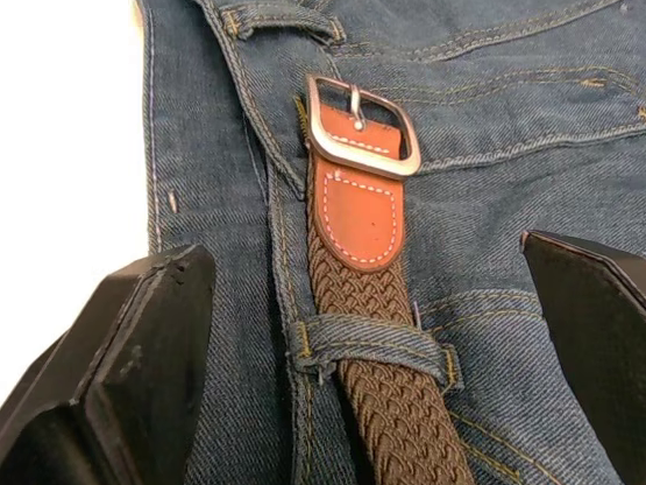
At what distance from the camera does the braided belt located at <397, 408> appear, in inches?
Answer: 3.9in.
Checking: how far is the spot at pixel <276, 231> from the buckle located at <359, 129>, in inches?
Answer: 1.7in.
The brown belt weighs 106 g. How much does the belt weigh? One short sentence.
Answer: The belt weighs 106 g.
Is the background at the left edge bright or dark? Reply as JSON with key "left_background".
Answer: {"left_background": "bright"}
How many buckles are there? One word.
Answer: One
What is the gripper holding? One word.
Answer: Nothing
